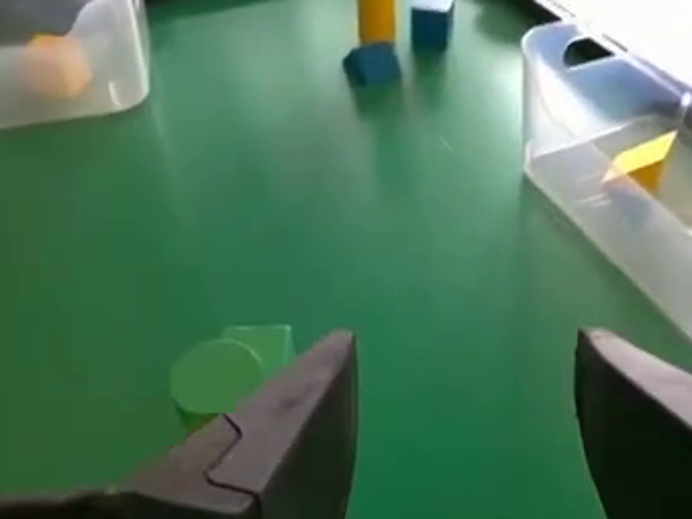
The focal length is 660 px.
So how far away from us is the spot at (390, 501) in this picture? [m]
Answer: Depth: 0.26 m.
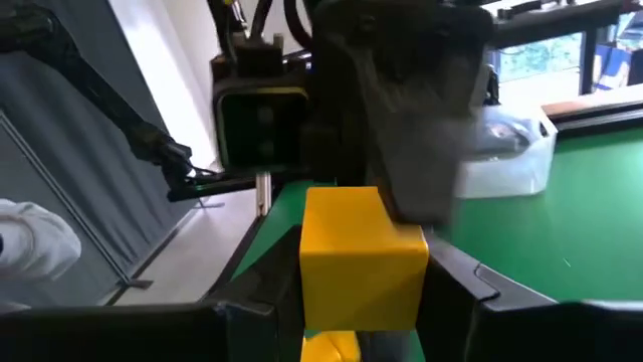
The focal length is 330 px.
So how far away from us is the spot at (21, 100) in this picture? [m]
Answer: Depth: 1.59 m.
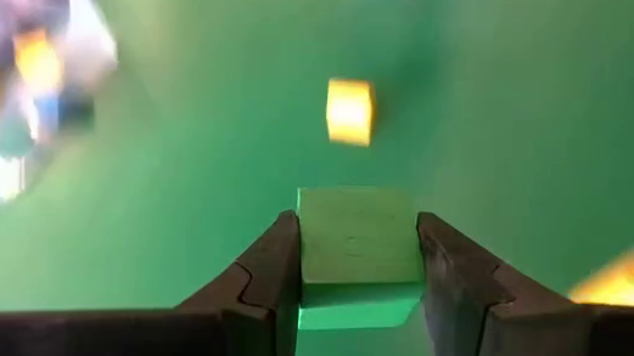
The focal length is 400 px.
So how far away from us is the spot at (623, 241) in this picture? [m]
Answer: Depth: 0.22 m.
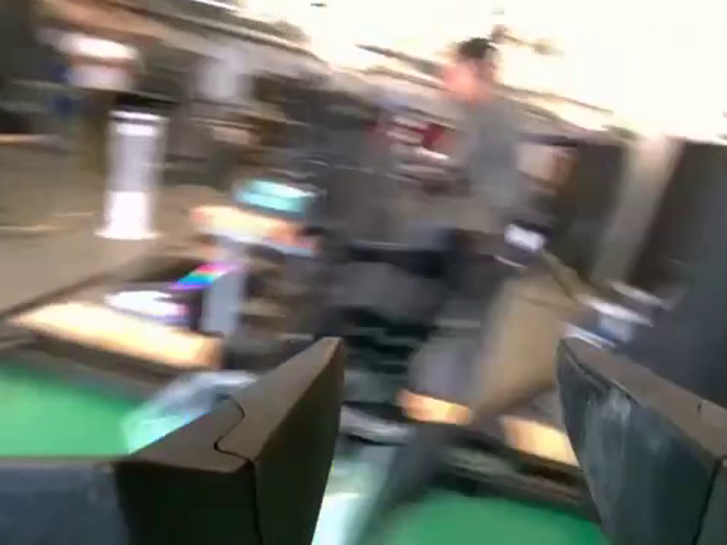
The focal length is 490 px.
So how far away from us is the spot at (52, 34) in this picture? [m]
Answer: Depth: 4.57 m.
